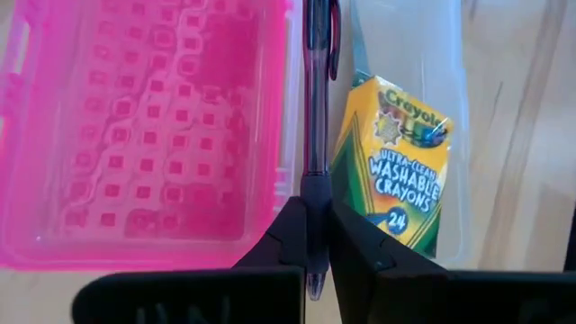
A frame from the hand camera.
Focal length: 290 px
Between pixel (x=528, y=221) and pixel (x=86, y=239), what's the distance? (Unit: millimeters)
347mm
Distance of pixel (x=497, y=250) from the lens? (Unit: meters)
0.246m
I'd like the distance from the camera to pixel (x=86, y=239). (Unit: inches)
6.7in
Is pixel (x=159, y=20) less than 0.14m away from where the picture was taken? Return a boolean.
false
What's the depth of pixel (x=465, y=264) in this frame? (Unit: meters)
0.236m
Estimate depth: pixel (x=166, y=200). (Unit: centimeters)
18.3cm
